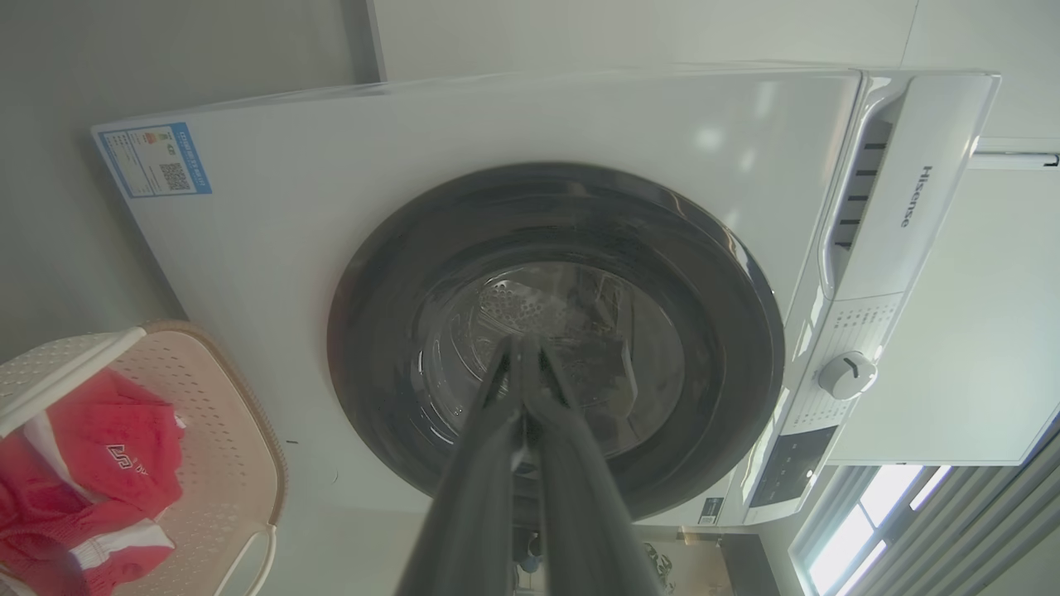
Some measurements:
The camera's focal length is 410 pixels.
[INFO] the white dial width, estimated: 6 cm.
